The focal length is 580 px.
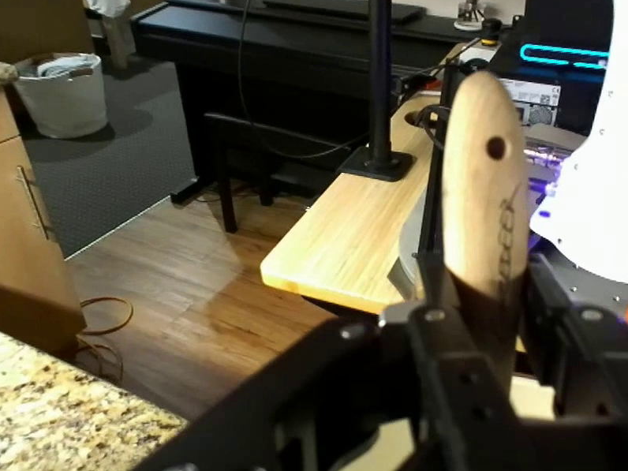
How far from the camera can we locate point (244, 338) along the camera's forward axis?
1800mm

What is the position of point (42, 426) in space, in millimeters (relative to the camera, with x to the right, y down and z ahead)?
(-220, 156, 500)

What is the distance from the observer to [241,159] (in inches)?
92.89

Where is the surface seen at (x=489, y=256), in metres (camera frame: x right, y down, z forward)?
(0.045, 0.005, 0.145)

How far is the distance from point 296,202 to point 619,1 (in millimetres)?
2033

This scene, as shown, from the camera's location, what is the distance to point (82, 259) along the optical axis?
217.9 centimetres

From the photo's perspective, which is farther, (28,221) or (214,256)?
(214,256)

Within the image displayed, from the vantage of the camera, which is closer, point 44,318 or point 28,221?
point 28,221

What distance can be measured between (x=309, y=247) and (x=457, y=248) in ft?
1.613

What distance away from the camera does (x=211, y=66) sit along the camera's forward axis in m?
1.982

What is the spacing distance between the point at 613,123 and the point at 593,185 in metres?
0.057

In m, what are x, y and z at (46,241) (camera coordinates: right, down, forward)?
(-0.662, 0.016, 1.538)

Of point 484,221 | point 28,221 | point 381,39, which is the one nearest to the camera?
point 484,221

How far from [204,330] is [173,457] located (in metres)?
1.801

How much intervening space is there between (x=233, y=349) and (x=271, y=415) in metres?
1.711

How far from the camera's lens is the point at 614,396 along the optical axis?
0.290 ft

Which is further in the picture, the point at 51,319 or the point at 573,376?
the point at 51,319

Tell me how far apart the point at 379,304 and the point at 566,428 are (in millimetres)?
468

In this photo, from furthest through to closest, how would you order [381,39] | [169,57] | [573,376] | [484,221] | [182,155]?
1. [182,155]
2. [169,57]
3. [381,39]
4. [484,221]
5. [573,376]

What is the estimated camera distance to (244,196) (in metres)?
2.503

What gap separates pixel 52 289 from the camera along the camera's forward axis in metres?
1.600

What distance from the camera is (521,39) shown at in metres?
0.864

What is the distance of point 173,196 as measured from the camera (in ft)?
8.028
